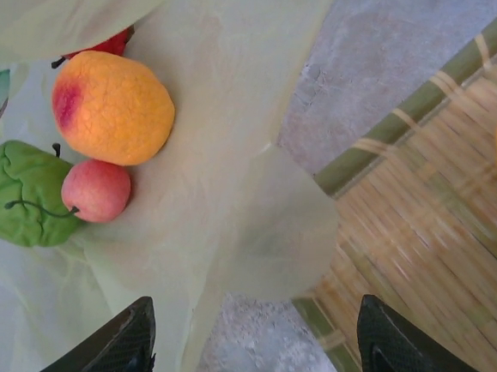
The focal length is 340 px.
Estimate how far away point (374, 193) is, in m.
0.114
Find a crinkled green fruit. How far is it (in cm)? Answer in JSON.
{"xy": [20, 192], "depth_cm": 20.4}
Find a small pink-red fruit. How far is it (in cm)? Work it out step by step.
Pixel: (97, 190)
Edges: (63, 183), (129, 200)
Size in the image = sqrt((129 - 63)^2 + (200 - 183)^2) = 68 px
True size: about 4.0 cm
Distance = focal length * true size / size in the image = 340 * 4.0 / 68 = 20.0 cm
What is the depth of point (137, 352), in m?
0.082
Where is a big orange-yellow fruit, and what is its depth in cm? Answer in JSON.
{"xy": [114, 106], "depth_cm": 17.2}
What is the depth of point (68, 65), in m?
0.181
